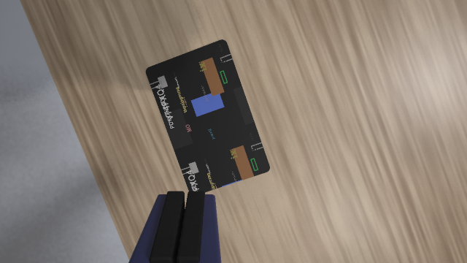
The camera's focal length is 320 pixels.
Q1. whats the distance to the card from the gripper fingers
[A] 0.104 m [B] 0.217 m [C] 0.313 m [D] 0.150 m
A1. [A] 0.104 m

Q2. How far forward until the jaws are level with the point at [175, 74]?
[A] 0.077 m [B] 0.035 m [C] 0.114 m [D] 0.052 m
A2. [C] 0.114 m

Q3. fingertips to the point at [158, 161] under 0.05 m?
[A] Yes [B] No
A3. [B] No

Q4. Say how far the tool tip is from the point at [354, 141].
[A] 0.129 m [B] 0.044 m [C] 0.026 m [D] 0.075 m
A4. [A] 0.129 m

Q5. The point at [175, 74], left of the hand or right of it?
[A] left [B] right
A5. [A] left

